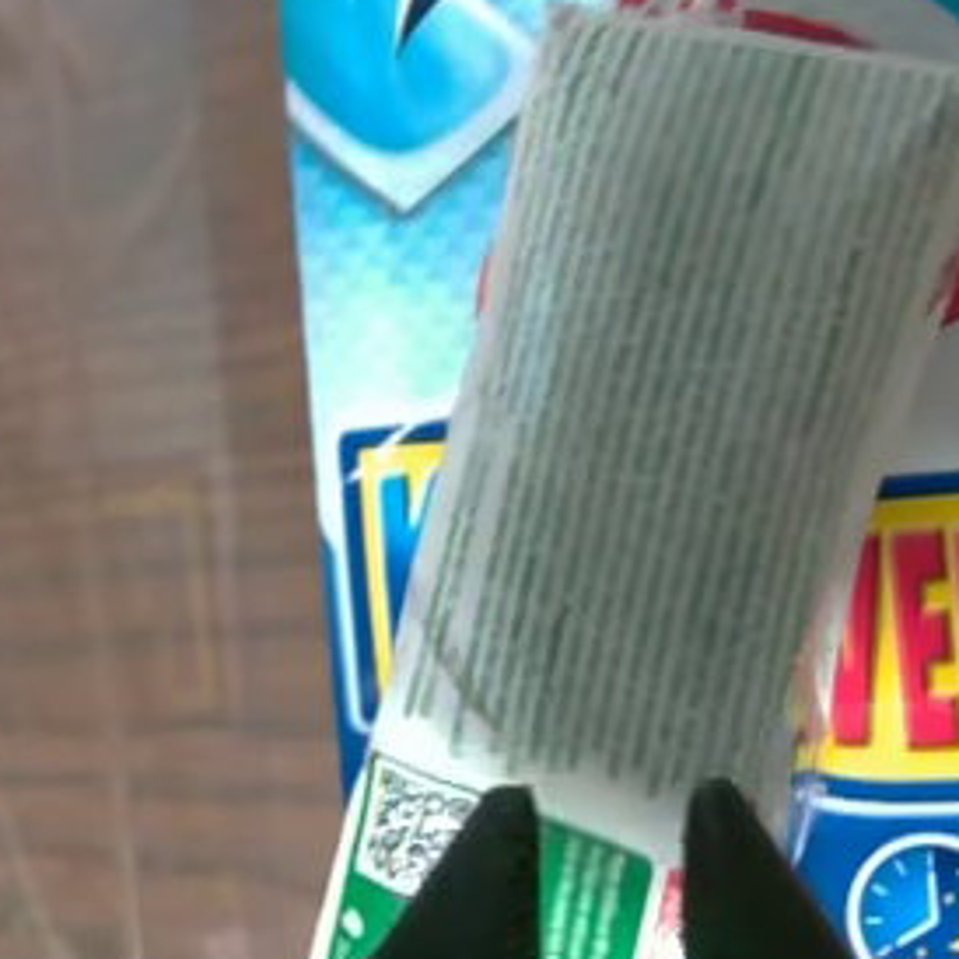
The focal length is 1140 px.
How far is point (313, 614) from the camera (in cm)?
19.1
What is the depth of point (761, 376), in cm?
11.2
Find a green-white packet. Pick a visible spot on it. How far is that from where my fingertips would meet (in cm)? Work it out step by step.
Where the fingertips would meet: at (606, 877), depth ~ 9.5 cm
Green-white packet: at (747, 169), depth ~ 11.2 cm
Forward = object depth - fingertip depth = 11.2 - 9.5 = 1.7 cm
Right of the fingertips ~ 1.4 cm
Down from the fingertips ~ -6.4 cm
Distance = sqrt(forward**2 + right**2 + down**2) = sqrt(1.7**2 + 1.4**2 + (-6.4)**2) = 6.8 cm
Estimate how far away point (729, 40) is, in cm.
11.5
